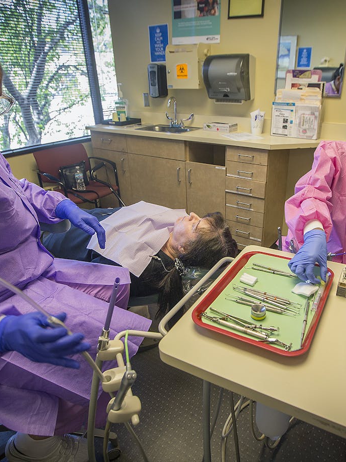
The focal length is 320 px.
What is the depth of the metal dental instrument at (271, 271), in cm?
107.0
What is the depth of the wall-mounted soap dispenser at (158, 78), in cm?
326.2
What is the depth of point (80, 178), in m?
3.100
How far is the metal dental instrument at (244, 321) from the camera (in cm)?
82.3
